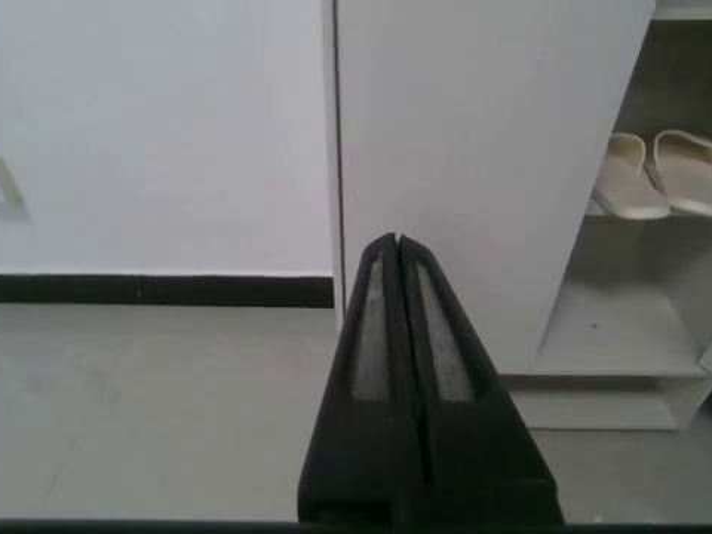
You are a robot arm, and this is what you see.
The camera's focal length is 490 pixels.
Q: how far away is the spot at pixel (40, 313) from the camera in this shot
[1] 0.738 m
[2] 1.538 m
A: 1
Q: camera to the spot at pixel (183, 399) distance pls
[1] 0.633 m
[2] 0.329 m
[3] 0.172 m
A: 1
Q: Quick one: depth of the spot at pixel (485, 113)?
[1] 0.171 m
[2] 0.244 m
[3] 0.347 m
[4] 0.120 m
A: 3
